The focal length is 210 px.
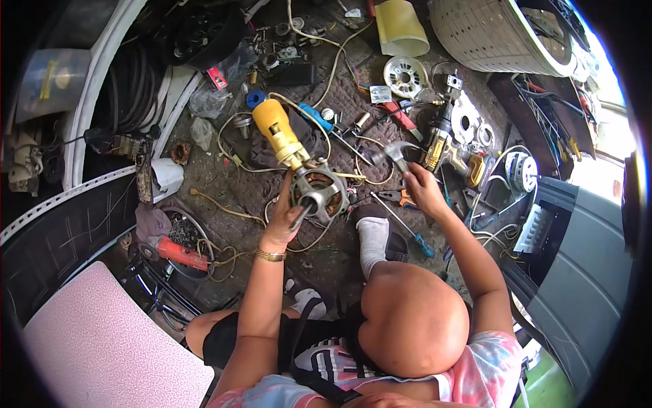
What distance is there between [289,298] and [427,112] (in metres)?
0.71

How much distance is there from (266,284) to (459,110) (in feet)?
2.01

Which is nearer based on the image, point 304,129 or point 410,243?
point 304,129

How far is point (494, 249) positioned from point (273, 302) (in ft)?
2.54

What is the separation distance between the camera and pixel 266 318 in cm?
33.2

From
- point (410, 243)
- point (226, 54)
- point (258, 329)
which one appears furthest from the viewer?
point (410, 243)

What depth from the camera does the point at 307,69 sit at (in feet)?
1.43

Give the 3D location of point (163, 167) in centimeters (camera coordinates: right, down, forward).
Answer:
(-46.7, -11.1, 50.1)

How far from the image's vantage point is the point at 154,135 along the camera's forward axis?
0.50 metres

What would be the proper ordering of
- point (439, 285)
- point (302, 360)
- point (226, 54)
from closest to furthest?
point (439, 285) < point (302, 360) < point (226, 54)

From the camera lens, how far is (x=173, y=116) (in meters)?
0.50

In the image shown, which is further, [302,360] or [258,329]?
[258,329]

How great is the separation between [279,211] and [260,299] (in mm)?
162

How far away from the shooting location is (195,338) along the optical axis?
358 mm

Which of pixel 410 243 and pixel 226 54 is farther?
pixel 410 243

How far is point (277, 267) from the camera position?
13.87 inches

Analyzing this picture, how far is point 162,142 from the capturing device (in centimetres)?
53.3

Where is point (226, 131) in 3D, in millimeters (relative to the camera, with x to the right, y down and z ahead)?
(-273, -217, 555)

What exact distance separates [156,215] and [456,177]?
0.99 m

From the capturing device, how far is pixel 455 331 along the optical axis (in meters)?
0.14

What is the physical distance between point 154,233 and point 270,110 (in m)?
0.64

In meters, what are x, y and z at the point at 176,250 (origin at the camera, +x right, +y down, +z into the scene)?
(-0.481, 0.156, 0.584)

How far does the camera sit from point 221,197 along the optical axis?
25.04 inches
